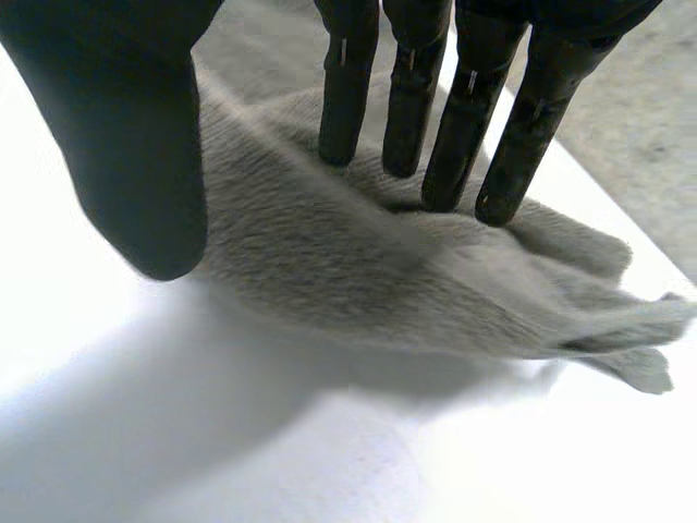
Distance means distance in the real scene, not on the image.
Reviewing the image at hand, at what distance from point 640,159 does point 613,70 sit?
0.395ft

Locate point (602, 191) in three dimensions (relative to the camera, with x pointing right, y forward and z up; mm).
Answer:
(353, 582, 91)

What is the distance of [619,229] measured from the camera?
1.805ft

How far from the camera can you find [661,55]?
1.681 feet

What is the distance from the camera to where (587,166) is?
0.593 metres

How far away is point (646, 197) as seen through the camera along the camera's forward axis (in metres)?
0.560

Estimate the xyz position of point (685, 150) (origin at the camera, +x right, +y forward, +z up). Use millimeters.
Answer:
(418, 521, 131)

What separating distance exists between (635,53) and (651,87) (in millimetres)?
47

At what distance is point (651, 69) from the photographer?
0.522m

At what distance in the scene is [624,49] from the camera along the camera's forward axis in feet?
1.754

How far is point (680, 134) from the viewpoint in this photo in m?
0.521

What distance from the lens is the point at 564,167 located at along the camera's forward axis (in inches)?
22.63

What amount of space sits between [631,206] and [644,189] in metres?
0.027

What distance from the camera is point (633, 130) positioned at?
55.0cm

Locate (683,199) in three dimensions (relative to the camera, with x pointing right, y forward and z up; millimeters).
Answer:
(427, 535, 73)
